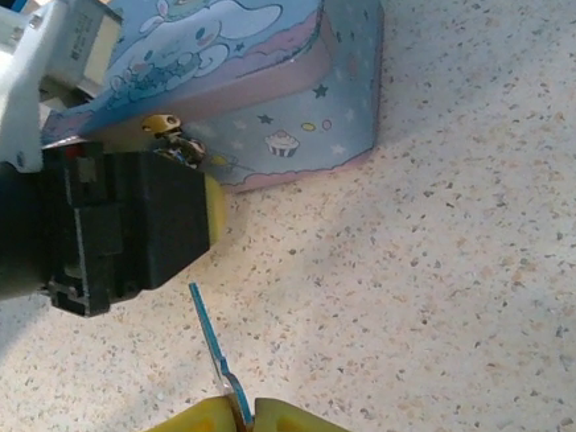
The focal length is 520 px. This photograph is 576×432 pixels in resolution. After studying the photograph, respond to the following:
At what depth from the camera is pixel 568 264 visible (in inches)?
7.95

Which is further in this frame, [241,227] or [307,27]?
[241,227]

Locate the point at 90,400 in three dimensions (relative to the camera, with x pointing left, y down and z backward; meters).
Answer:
(0.113, 0.106, -0.282)

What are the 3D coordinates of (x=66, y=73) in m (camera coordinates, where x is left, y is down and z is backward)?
(0.090, -0.058, -0.204)

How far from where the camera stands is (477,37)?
275 millimetres

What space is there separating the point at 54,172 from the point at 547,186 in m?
0.195

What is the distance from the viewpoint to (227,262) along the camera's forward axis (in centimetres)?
28.3

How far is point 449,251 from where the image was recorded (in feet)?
0.741

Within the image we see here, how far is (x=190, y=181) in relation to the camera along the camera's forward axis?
0.766ft

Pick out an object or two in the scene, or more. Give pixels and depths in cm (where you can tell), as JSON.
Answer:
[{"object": "key", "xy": [213, 338]}, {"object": "padlock", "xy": [168, 132], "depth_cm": 25.4}, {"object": "speckled tabletop", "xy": [502, 233], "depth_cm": 21.9}, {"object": "cartoon-printed tin box", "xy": [264, 42], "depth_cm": 22.2}]

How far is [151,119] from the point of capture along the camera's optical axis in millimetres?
248

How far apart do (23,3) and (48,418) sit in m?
0.638

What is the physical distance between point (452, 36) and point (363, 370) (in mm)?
180

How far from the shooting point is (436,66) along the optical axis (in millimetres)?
278

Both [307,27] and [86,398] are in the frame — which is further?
[86,398]

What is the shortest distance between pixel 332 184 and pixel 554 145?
0.100 meters

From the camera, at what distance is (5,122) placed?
7.59 inches

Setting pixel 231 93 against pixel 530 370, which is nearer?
pixel 530 370
